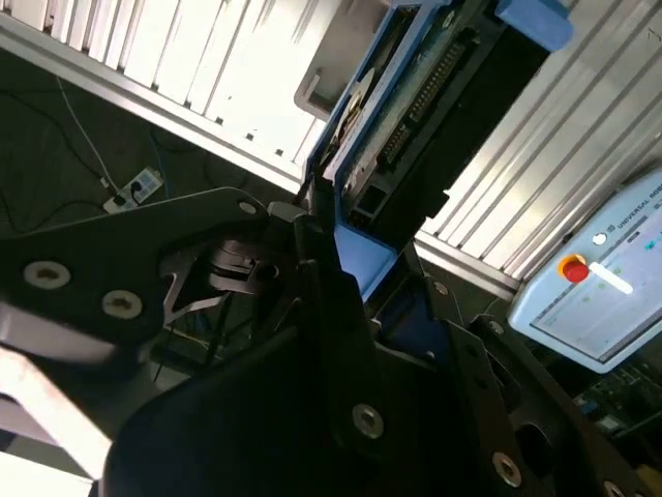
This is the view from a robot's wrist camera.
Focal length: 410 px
- i need the depth for the surface at x=293, y=339
Options: 3.2 inches | 1.2 inches | 5.3 inches | 1.9 inches
- 3.2 inches
- Who's closer to the camera, the surface at x=596, y=475 or the surface at x=82, y=51?
Options: the surface at x=596, y=475 | the surface at x=82, y=51
- the surface at x=596, y=475
- Range to the surface at x=529, y=398?
Options: 5.8 inches | 3.9 inches
- 3.9 inches
